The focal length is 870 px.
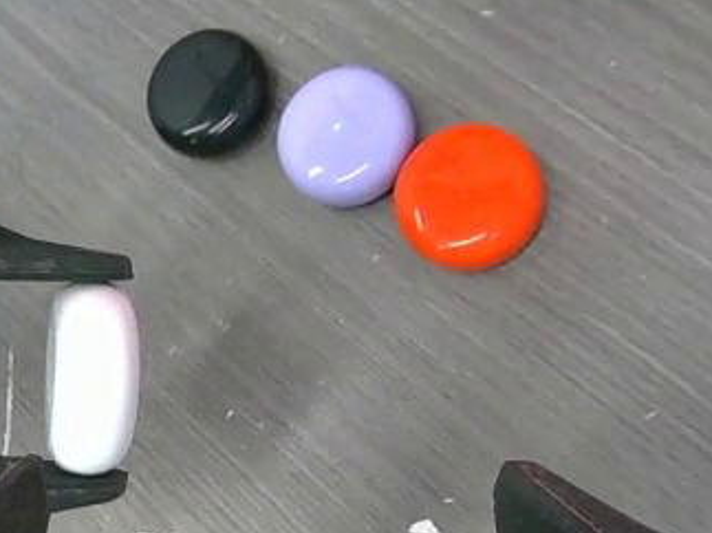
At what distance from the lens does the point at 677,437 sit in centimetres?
27.7

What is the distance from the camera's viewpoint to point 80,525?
1.044ft

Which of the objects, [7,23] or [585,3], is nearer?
[585,3]

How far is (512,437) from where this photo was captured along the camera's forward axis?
28.9 cm

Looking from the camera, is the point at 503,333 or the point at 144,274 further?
the point at 144,274

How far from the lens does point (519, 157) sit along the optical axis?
0.954ft

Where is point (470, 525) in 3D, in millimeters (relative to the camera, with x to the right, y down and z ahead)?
(38, 86, 285)

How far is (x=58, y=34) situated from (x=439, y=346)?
0.695ft

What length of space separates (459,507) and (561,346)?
63 mm

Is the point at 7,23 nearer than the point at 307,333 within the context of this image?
No

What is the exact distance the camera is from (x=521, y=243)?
0.291 meters

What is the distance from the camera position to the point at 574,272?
0.973 ft

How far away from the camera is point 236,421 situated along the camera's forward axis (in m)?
0.313

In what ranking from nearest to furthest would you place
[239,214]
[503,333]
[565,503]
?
1. [565,503]
2. [503,333]
3. [239,214]

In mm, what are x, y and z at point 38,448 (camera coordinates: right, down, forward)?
(-126, 72, 330)

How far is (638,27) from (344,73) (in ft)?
0.326

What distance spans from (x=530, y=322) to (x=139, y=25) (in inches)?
7.84

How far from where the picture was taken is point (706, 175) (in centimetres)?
29.4

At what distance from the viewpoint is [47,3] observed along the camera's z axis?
0.376 m

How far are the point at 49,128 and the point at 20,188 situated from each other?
2.8 centimetres

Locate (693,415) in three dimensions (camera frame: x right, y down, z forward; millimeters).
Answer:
(106, 47, 277)

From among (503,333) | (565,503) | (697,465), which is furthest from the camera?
(503,333)

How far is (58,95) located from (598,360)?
240 mm
